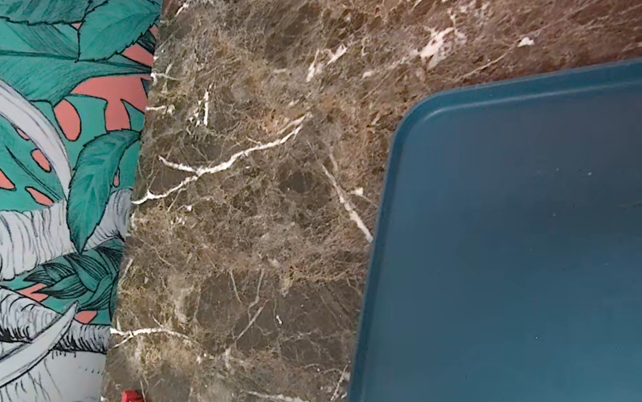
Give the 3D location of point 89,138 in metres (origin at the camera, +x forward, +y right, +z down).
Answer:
(0.597, -0.309, -0.076)

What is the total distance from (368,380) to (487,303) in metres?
0.10

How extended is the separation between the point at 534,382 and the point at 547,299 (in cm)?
4.6

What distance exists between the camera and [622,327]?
0.27 meters

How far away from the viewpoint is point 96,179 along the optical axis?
1.969ft

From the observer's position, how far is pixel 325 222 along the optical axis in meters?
0.40

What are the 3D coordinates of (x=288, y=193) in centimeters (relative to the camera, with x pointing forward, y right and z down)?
(43.6, -3.3, -0.4)

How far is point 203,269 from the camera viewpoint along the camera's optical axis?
0.48 meters

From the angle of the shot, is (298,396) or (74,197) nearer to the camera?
(298,396)

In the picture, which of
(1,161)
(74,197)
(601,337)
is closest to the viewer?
(601,337)

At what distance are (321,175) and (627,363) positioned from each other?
247mm

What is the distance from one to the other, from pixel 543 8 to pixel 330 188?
0.18 m

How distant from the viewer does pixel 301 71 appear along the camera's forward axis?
0.47 m

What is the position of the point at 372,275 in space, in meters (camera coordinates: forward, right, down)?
(0.359, 0.037, 0.055)

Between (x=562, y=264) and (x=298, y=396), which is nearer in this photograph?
(x=562, y=264)

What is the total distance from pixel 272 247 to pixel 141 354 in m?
0.22

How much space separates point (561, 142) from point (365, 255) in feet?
0.47

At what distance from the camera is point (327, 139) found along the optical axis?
42.5cm

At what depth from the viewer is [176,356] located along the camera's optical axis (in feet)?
1.55

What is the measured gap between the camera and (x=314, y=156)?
16.91 inches

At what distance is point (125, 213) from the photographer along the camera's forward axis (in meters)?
0.63

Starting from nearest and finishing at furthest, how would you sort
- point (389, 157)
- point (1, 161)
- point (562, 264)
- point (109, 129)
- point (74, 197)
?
1. point (562, 264)
2. point (389, 157)
3. point (1, 161)
4. point (74, 197)
5. point (109, 129)

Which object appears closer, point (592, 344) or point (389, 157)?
point (592, 344)
